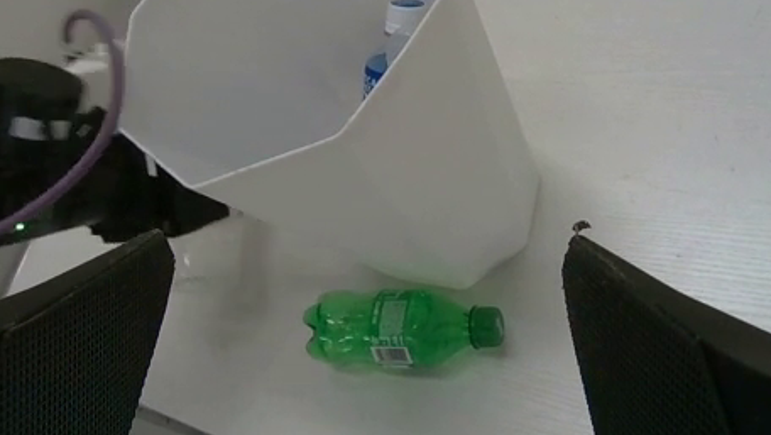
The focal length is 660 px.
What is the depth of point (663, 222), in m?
0.504
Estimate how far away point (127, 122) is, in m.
0.376
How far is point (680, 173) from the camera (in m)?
0.514
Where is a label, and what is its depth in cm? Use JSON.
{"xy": [389, 303], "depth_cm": 51.2}
